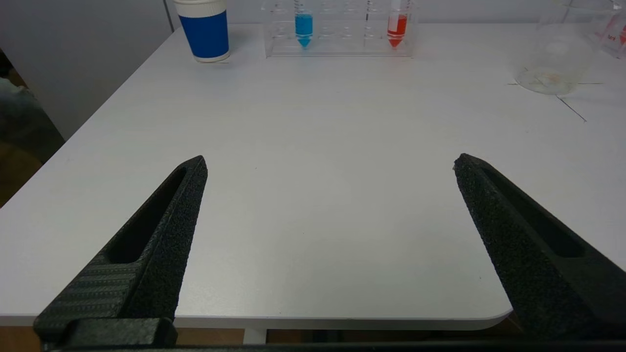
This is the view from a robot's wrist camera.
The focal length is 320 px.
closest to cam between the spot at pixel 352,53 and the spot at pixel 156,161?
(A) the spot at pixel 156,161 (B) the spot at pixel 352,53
A
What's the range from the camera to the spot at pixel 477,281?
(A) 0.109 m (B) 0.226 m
B
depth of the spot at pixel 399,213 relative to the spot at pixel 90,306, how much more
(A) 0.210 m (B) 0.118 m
A
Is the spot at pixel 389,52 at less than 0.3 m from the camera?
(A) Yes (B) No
B
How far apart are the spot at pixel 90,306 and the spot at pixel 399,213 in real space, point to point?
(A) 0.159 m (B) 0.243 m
B
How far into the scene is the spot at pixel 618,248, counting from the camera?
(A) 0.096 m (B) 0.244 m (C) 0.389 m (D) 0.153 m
B
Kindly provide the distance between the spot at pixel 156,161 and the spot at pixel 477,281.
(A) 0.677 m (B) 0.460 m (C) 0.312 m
C
